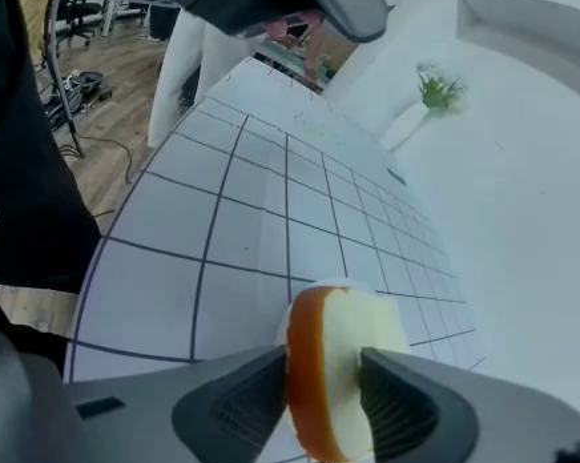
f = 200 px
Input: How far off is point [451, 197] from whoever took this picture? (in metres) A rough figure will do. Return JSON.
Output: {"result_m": 0.45}
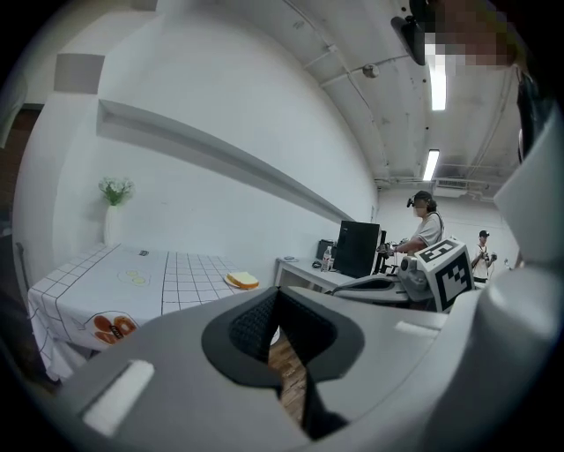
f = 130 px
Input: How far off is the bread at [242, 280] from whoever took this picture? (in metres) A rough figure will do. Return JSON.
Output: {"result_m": 0.56}
